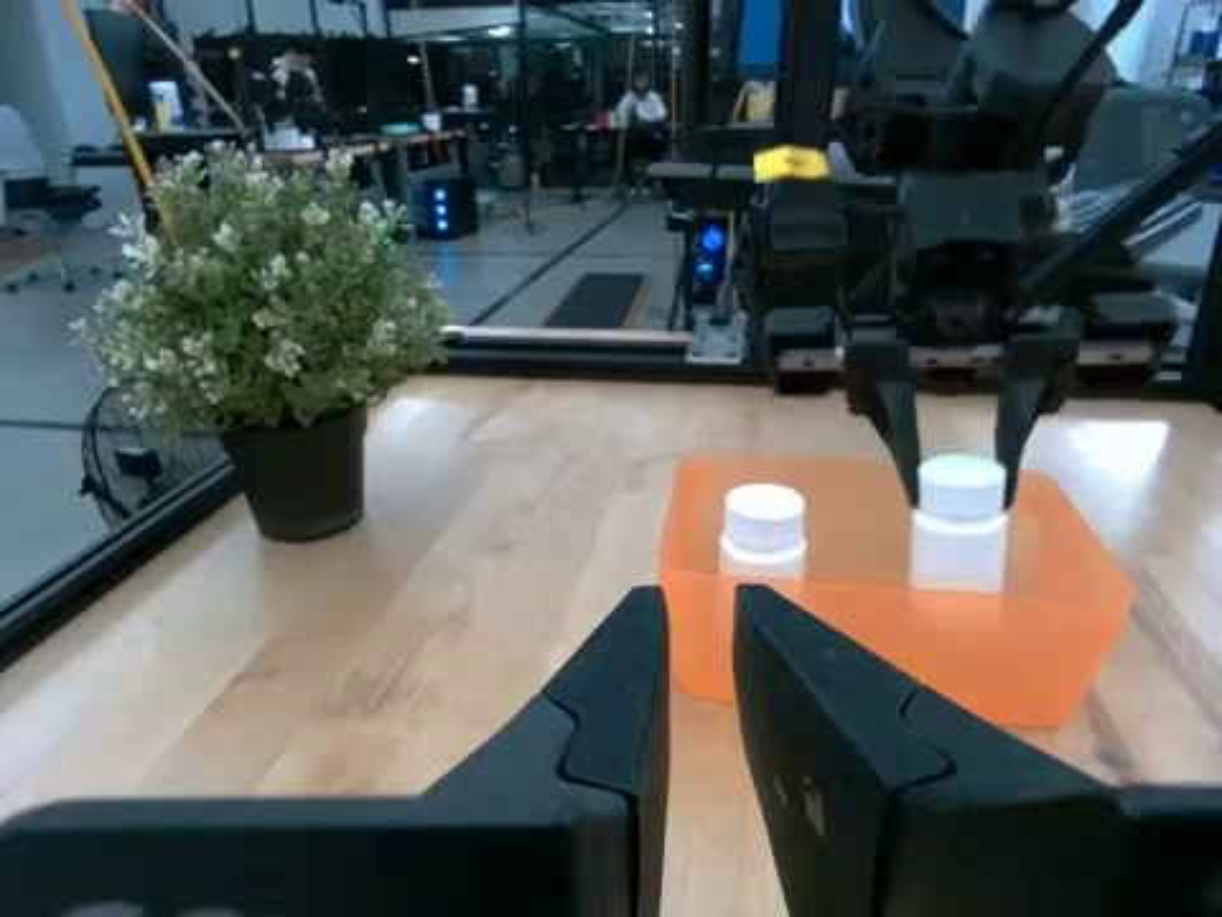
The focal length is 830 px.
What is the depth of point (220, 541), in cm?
49.0
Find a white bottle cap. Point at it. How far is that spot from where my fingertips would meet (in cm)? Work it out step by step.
Where the fingertips would meet: at (694, 612), depth ≈ 11.0 cm
White bottle cap: at (958, 480), depth ≈ 34.9 cm
Forward = object depth - fingertip depth = 34.9 - 11.0 = 23.9 cm
Right of the fingertips ≈ 13.4 cm
Down from the fingertips ≈ -1.4 cm
Distance = √(forward² + right² + down²) = √(23.9² + 13.4² + (-1.4)²) = 27.4 cm
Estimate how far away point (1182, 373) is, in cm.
67.5
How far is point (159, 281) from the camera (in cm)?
39.8
